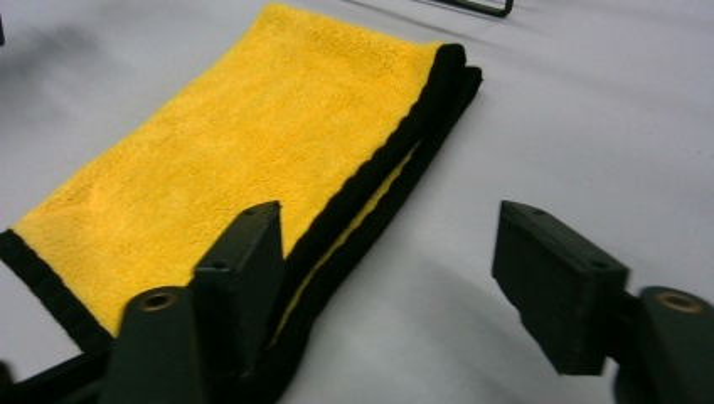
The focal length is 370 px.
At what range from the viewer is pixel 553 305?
7.5cm

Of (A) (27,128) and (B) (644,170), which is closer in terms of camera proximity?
(B) (644,170)

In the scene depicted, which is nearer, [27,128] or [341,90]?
[341,90]

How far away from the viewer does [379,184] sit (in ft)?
0.51

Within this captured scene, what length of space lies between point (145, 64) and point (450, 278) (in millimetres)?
266

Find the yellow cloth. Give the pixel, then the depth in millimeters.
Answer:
[255, 142], 178 millimeters

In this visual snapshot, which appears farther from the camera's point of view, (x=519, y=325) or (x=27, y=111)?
(x=27, y=111)

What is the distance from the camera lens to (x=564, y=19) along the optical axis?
20.5cm

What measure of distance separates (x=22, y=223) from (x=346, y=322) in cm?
16.9

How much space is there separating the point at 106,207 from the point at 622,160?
0.23m

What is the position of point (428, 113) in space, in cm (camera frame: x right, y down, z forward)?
(3.2, -3.9, 16.0)

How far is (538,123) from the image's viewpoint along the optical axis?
0.17 m

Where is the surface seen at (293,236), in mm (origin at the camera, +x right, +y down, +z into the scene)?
(-25, 14, 145)

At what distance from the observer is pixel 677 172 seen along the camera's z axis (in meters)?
0.14

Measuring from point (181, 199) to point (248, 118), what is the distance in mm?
53

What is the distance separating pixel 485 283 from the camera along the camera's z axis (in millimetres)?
132

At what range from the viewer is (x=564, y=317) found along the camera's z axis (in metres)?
0.07

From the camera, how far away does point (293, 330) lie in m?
0.13
